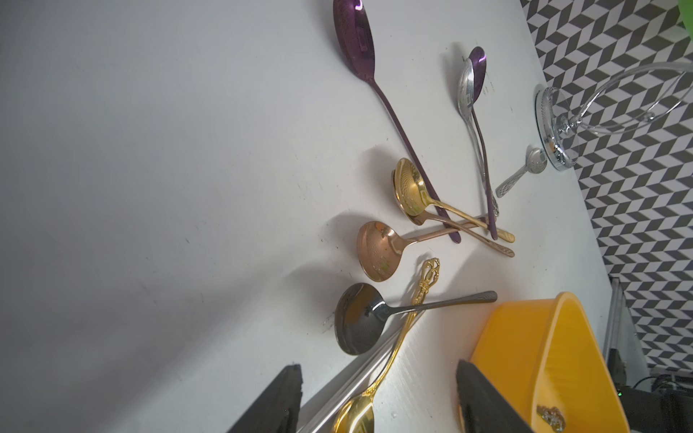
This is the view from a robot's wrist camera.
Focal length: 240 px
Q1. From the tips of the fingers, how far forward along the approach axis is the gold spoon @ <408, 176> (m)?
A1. Depth-wise, along the approach, the gold spoon @ <408, 176> lies in front of the fingers by 0.132m.

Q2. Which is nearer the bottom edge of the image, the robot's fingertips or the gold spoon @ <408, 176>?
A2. The robot's fingertips are closer to the bottom edge than the gold spoon @ <408, 176>.

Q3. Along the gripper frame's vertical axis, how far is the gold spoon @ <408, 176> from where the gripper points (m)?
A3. The vertical component of the gold spoon @ <408, 176>'s offset from the gripper axis, in the wrist image, is 0.035m up.

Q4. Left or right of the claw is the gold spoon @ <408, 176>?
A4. Relative to the end effector, the gold spoon @ <408, 176> falls on the right.

